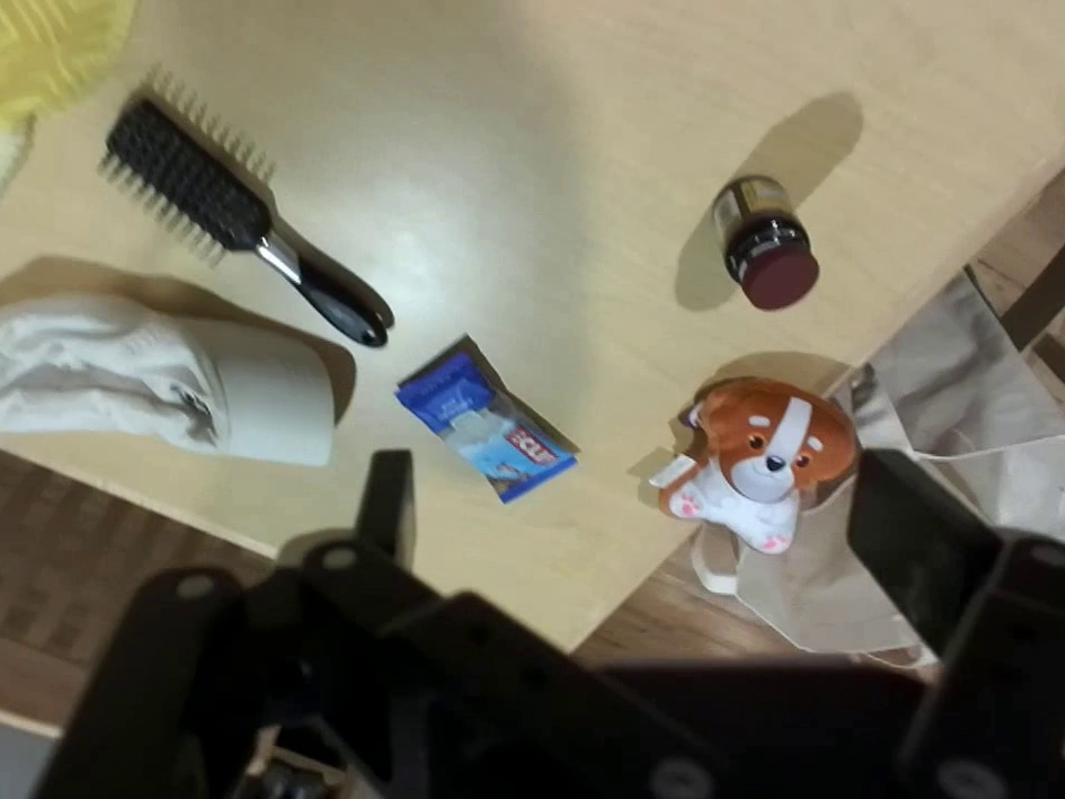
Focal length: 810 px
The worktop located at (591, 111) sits 48.6 centimetres from the camera.
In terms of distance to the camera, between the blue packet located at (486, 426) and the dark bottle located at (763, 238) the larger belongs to the blue packet.
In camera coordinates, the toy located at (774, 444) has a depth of 55.2 centimetres.
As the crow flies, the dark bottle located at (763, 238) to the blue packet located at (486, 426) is 25.2 centimetres.
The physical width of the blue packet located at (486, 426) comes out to 6.0 centimetres.
